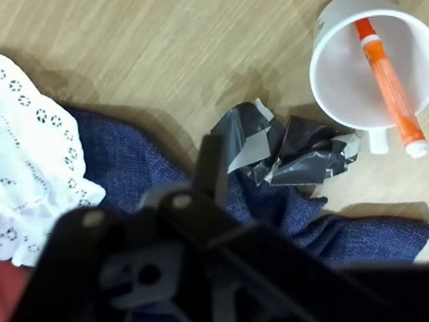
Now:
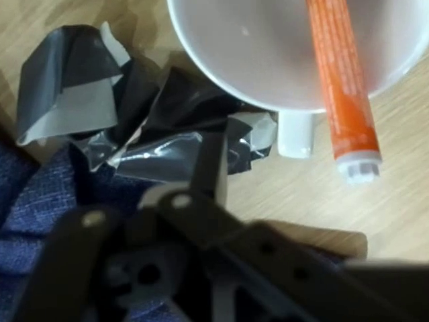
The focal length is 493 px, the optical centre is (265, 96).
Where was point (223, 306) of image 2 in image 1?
on the gripper
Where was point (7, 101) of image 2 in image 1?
[193, 154]
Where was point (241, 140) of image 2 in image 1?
[341, 152]
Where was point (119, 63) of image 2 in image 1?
[268, 119]
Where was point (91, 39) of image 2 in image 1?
[252, 109]
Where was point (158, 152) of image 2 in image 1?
[294, 167]
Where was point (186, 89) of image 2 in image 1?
[302, 128]
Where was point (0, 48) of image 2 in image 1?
[189, 123]
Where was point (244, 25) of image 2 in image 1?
[343, 90]
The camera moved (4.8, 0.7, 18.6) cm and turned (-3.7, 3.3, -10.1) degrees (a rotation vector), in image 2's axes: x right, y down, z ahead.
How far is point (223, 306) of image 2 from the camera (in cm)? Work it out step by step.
Same point in image 1: it moves with the camera, so can't triangulate
Depth: about 9.8 cm
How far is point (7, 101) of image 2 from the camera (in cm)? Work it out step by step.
Same point in image 1: (193, 154)
Lens distortion: small
Corrected for the turn = (193, 154) rotated by (3.7, -3.3, 10.1) degrees = (158, 106)
Disparity in x = 158 - 7 = 151 px
Pixels from centre = 158 - 265 = -107 px
Depth = (focal length * move right - pixels from centre * move ahead) / disparity = (493 * 4.8 - (-107) * 18.6) / 151 = (2366.4 - (-1990.2)) / 151 = 4356.6 / 151 = 28.9 cm
